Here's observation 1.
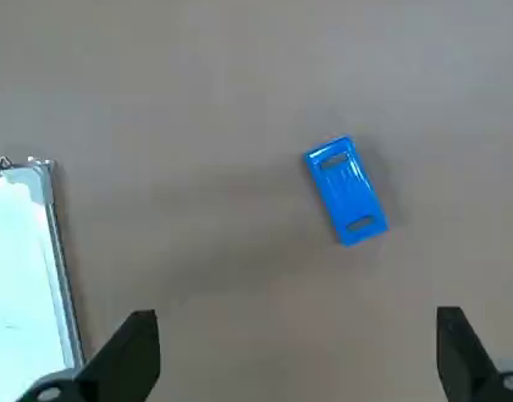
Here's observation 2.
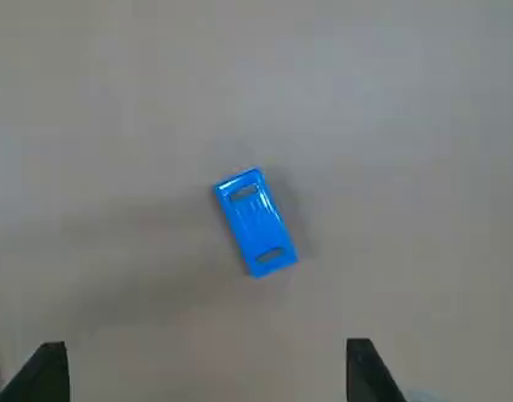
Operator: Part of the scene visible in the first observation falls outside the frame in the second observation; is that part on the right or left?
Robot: left
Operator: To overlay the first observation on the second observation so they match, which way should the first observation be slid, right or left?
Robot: left
